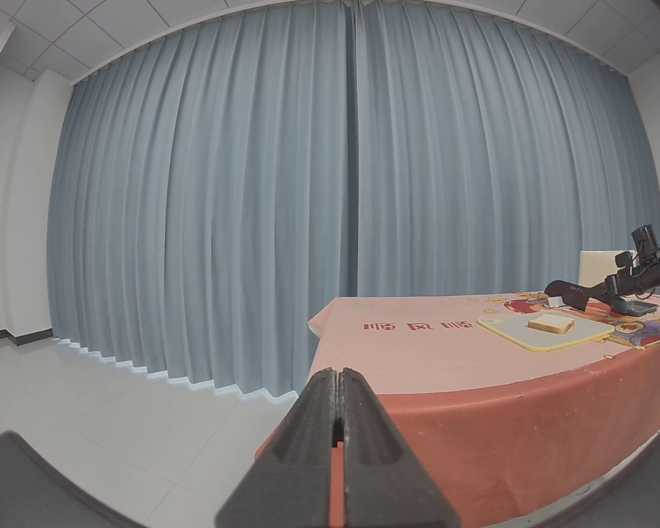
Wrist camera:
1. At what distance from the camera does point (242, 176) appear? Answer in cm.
118.4
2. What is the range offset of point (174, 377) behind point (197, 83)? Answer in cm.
18.1
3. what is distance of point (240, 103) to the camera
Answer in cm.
112.3
